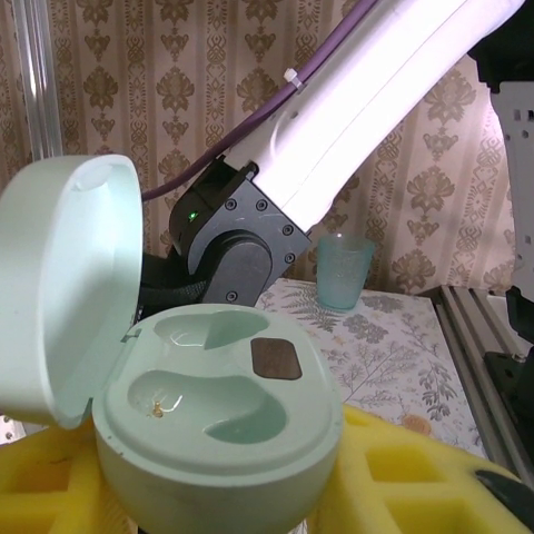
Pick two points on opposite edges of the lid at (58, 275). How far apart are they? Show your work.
True span: about 3.8 cm
Edge pixels: (42, 422), (72, 156)
Apparent span = sqrt((72 - 42)^2 + (422 - 156)^2) = 268 px
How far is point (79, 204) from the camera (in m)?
0.077
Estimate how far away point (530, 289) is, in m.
0.372
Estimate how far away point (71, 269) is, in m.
0.076
